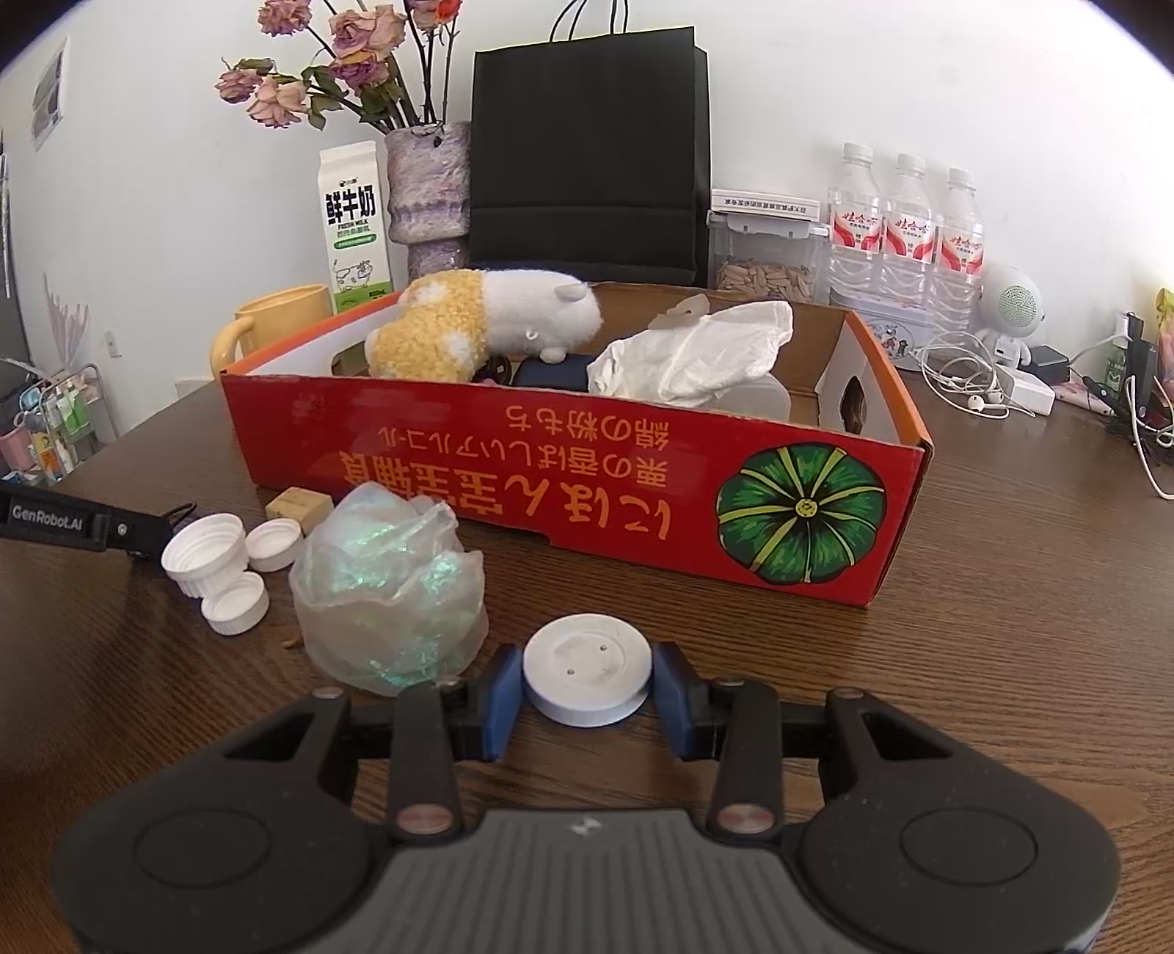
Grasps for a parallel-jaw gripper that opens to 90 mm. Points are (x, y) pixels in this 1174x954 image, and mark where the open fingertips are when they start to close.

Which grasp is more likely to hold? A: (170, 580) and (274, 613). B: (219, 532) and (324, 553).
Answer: A

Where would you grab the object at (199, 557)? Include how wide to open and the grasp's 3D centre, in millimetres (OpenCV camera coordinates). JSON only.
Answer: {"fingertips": [[161, 618], [282, 561]], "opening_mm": 64, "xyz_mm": [-157, 26, 193]}

